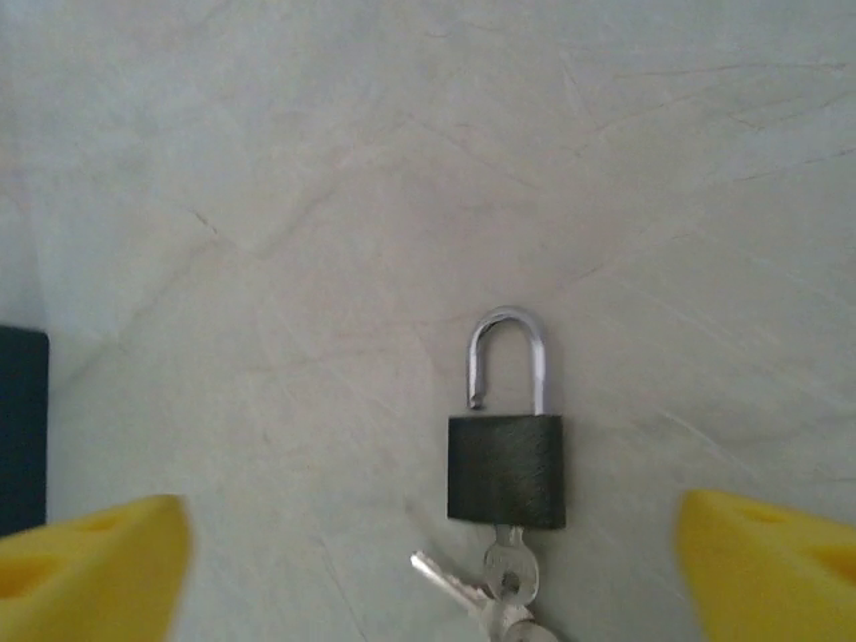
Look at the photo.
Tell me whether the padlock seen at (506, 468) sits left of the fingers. no
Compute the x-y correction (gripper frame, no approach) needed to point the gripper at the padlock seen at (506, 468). 2.1 cm right and 2.3 cm down
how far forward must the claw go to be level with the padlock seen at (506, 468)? around 4.0 cm
